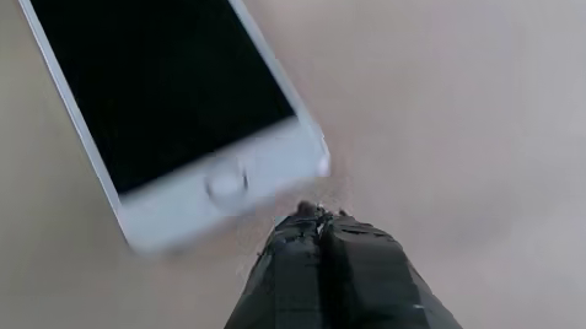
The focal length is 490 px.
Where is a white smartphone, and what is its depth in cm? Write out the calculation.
Location: (210, 154)
Endpoints: (57, 89), (242, 5)
Size in the image = sqrt((242 - 57)^2 + (89 - 5)^2) = 203 px
True size ≈ 5.7 cm
Depth = focal length * true size / size in the image = 490 * 5.7 / 203 = 13.8 cm
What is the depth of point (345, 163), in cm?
13.1
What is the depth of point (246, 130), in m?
0.131
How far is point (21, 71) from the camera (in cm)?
13.8
